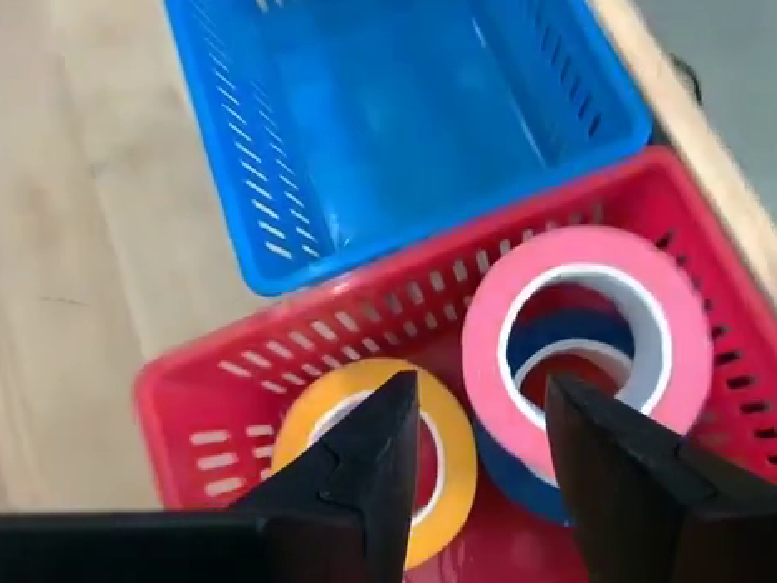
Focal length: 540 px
1. Is the pointing axis of your fingers within 49 millimetres of the red basket at (728, 374)? Write 1 for yes and 0 for no.
0
2. What distance separates the red basket at (728, 374) from the camera?
About 141 millimetres.
